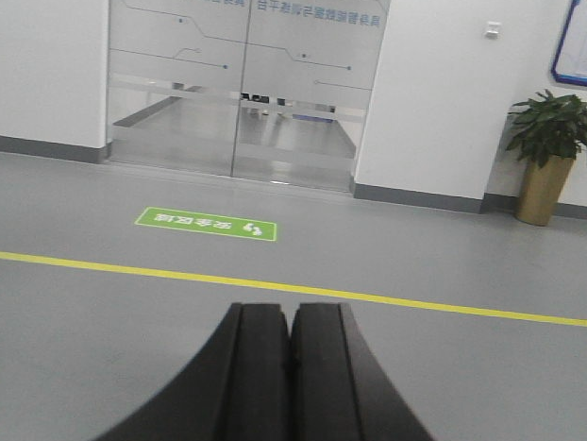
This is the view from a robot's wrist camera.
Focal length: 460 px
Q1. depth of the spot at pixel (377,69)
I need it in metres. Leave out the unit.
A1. 3.311

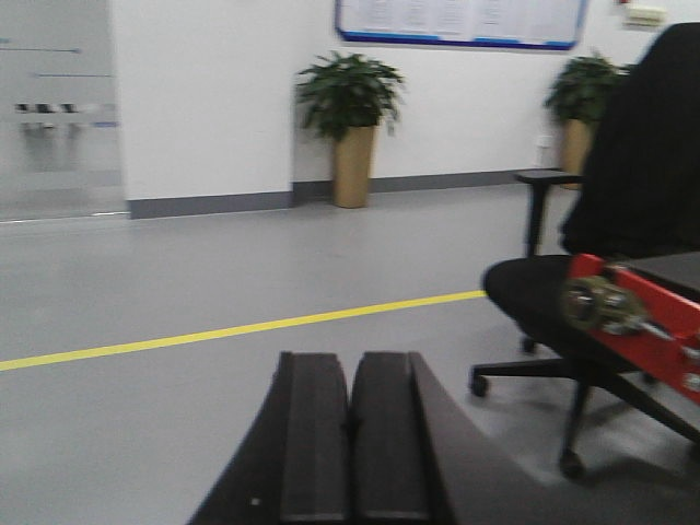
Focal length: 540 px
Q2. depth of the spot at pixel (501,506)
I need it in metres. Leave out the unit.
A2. 0.070

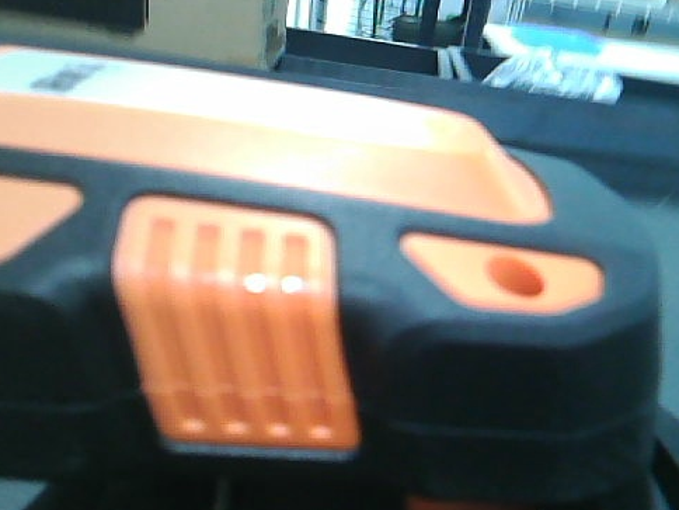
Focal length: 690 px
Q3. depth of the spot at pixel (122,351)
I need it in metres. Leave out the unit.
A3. 0.061

